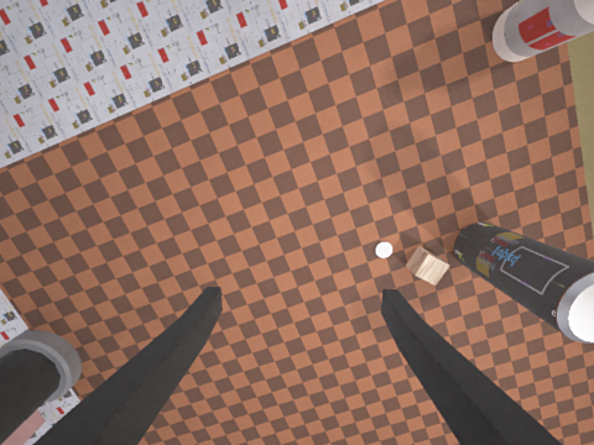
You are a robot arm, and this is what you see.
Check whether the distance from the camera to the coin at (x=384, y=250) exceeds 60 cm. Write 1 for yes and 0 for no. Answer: 0
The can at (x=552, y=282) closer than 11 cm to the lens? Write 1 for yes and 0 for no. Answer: 0
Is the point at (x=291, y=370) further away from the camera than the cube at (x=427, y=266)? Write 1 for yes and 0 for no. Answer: 1
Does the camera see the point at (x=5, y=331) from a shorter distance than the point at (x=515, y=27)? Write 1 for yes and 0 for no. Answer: 0
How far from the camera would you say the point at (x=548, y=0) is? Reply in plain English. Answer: The z-distance from the camera to the point at (x=548, y=0) is 19.8 cm.
